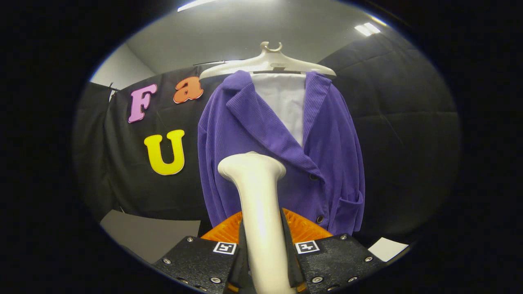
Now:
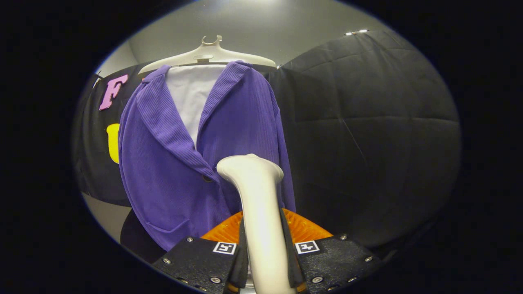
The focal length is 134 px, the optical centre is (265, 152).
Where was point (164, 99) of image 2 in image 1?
[264, 109]
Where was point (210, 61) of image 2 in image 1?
[285, 69]
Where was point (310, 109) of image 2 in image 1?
[353, 107]
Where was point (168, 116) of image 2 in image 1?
[275, 126]
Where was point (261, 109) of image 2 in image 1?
[343, 117]
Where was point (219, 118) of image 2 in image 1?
[319, 126]
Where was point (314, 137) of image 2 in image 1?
[360, 133]
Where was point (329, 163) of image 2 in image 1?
[376, 156]
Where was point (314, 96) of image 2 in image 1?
[355, 94]
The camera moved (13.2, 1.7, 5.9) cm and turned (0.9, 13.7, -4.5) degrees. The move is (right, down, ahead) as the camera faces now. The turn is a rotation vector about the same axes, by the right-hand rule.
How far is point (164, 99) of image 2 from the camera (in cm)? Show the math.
In image 1: (264, 109)
Lens distortion: too large to triangulate
Depth: about 17.5 cm
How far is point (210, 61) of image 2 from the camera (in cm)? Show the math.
In image 1: (285, 69)
Lens distortion: too large to triangulate
Depth: about 22.6 cm
